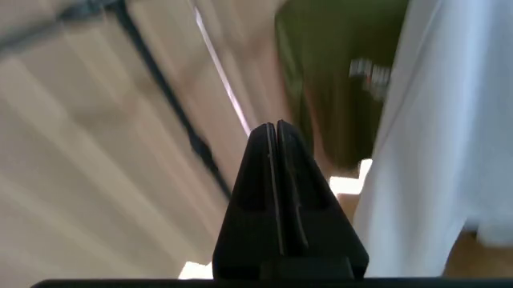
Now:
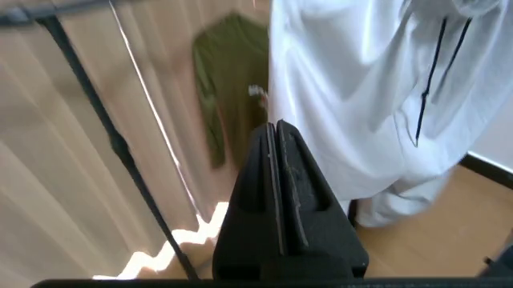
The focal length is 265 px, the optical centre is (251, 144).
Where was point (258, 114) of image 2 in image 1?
[361, 99]
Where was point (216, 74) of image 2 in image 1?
[305, 54]
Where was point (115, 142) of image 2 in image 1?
[194, 142]
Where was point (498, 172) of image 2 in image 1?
out of view
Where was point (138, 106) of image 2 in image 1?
[217, 100]
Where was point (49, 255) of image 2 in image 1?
[145, 248]
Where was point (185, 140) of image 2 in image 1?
hidden
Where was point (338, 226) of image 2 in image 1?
on the gripper
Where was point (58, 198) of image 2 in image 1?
[148, 197]
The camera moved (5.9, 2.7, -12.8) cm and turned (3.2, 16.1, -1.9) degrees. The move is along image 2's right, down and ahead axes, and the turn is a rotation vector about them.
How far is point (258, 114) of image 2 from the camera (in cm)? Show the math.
Match in image 1: (361, 99)
Lens distortion: small
Corrected for the turn = (361, 99) rotated by (-3.2, -16.1, 1.9) degrees = (282, 119)
Disparity in x = 282 − 258 = 24 px
Pixels from centre = 282 − 251 = 31 px
Depth = (focal length × move right − pixels from centre × move ahead) ÷ disparity = (265 × 5.9 − 31 × (-12.8)) ÷ 24 = (1563.5 − (-396.8)) ÷ 24 = 1960.3 ÷ 24 = 81.7 cm
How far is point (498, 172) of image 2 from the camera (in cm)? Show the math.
Match in image 1: out of view, so can't triangulate
Depth ≈ 135.2 cm
